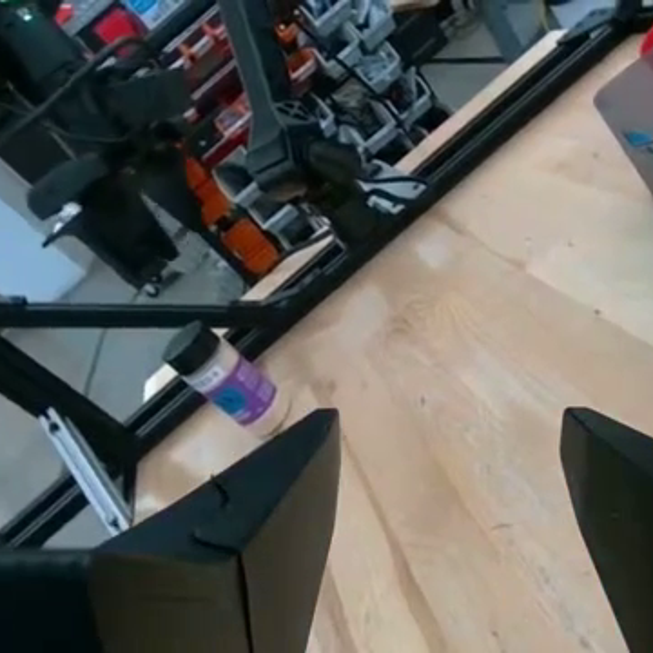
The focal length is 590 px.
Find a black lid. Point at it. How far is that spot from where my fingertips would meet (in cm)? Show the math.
Where the fingertips would meet: pixel (450, 431), depth ~ 10.9 cm
Black lid: pixel (194, 343), depth ~ 47.5 cm
Ahead = object depth - fingertip depth = 47.5 - 10.9 = 36.6 cm
Right of the fingertips ~ -17.2 cm
Down from the fingertips ~ -0.9 cm
Total distance = sqrt(ahead**2 + right**2 + down**2) = sqrt(36.6**2 + (-17.2)**2 + (-0.9)**2) = 40.5 cm
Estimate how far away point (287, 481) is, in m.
0.074
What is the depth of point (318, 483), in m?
0.086
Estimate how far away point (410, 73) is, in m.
2.208
